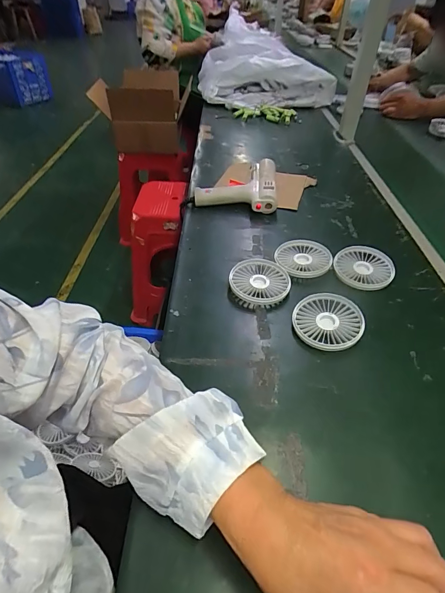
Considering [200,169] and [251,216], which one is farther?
[200,169]

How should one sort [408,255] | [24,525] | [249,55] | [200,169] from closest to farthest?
[24,525], [408,255], [200,169], [249,55]

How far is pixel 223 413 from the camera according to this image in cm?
31.0

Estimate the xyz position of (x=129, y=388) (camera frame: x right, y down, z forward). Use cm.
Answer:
(-8.1, 8.0, 31.0)

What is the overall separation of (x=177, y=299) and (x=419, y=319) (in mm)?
334

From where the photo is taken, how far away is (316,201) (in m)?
0.743

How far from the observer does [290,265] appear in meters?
0.561

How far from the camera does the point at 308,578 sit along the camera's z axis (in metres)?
0.224

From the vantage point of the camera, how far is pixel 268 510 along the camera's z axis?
0.252 m

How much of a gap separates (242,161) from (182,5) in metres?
0.810

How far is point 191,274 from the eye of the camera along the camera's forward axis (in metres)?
0.555

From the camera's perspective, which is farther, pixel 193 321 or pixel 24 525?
pixel 193 321

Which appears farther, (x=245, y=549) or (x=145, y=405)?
(x=145, y=405)

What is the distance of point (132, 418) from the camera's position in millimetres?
301

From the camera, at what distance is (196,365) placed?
43.1 centimetres

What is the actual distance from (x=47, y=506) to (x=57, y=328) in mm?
127

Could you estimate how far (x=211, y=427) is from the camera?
294mm

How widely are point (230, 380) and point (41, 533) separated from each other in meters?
0.229

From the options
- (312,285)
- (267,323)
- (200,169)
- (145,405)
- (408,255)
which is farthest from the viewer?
(200,169)

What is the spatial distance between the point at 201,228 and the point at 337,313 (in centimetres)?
30.6

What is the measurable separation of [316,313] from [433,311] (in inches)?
6.54

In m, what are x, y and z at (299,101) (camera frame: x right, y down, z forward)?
(0.270, -0.682, 1.250)

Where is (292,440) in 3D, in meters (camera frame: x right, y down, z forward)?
(0.070, 0.144, 0.359)
